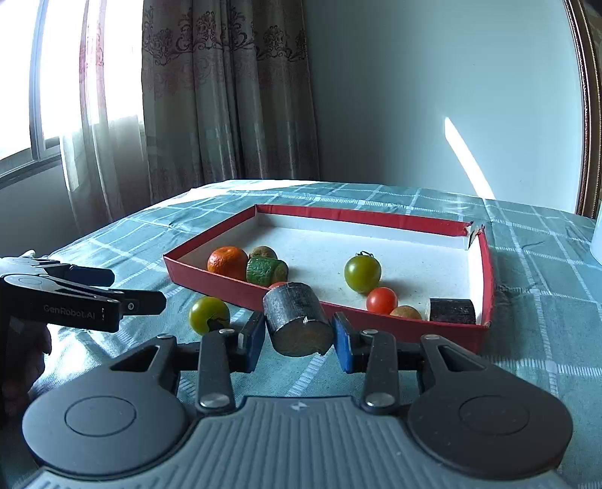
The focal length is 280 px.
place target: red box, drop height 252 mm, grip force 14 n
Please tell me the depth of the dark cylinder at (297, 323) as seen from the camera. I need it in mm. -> 112
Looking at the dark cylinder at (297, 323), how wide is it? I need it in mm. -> 25
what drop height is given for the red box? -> 252 mm
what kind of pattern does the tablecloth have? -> it has a checked pattern of pale lines crossing on a blue-green background.
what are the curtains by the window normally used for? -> they're used to block or soften the light coming in and give some privacy.
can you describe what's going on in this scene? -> a black gripper is holding a dark cylindrical piece above a table covered with a cloth. behind it is a shallow red box with a white inside, holding a few small round fruit- or vegetable-like items and some short cylinders. there's a curtained window on the left and a plain wall at the back.
